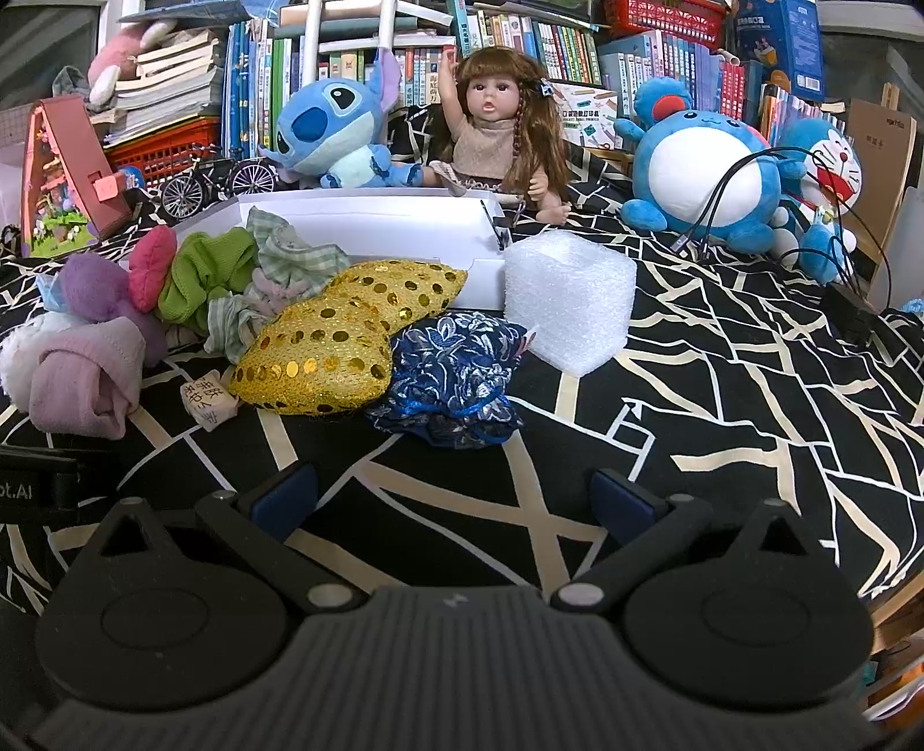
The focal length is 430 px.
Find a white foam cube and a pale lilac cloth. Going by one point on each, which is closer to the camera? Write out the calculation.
White foam cube: pixel (569, 287), depth: about 20.6 cm
Pale lilac cloth: pixel (88, 374), depth: about 14.2 cm
Comparison: 14.2 < 20.6
Answer: pale lilac cloth
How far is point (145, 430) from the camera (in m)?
0.167
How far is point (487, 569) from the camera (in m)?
0.128
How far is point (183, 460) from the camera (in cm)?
15.5
